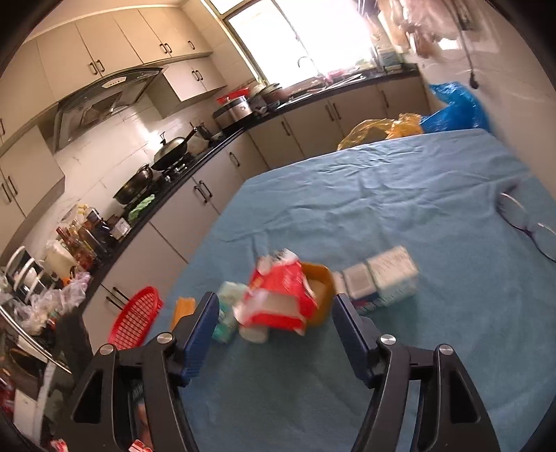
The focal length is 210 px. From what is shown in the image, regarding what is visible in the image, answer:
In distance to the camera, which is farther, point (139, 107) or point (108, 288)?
point (139, 107)

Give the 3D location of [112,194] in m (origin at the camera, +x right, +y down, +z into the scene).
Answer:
(-1.127, -0.316, 1.145)

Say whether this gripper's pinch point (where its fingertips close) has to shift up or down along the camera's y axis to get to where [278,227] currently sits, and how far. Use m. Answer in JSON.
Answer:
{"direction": "up", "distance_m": 0.057}

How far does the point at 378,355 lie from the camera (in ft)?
0.213

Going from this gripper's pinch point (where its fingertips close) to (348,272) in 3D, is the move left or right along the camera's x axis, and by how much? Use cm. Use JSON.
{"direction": "right", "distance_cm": 6.9}

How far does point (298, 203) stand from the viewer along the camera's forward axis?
0.390 meters

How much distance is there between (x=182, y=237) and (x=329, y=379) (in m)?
1.075

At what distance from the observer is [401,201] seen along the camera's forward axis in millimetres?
266

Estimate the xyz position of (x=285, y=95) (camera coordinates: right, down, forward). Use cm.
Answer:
(10.5, -130.2, 160.7)

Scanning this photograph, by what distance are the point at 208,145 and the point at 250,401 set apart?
6.136ft

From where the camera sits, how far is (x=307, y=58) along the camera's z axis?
138.1 centimetres

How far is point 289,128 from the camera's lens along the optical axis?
1478 millimetres

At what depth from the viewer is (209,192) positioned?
49.16 inches

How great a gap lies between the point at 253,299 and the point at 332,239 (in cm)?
14.4

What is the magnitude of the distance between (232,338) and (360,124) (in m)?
1.030

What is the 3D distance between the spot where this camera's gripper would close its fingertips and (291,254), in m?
0.101

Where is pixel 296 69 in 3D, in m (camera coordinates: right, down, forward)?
(0.210, -1.627, 1.550)

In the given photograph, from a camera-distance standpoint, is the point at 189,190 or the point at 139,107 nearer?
the point at 189,190

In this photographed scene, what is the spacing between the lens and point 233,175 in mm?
1449

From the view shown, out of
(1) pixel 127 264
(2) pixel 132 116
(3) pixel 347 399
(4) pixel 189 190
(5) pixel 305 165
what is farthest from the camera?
(2) pixel 132 116

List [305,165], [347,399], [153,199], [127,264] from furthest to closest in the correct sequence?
[153,199], [127,264], [305,165], [347,399]

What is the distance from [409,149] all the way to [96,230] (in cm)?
127.0

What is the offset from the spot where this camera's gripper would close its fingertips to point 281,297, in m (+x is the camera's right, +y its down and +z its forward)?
(0.006, 0.014, 0.054)

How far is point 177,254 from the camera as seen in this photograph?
3.392 ft

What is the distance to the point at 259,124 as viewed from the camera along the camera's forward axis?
152.9 centimetres

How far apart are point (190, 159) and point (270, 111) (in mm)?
794

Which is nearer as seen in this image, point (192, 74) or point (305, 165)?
point (305, 165)
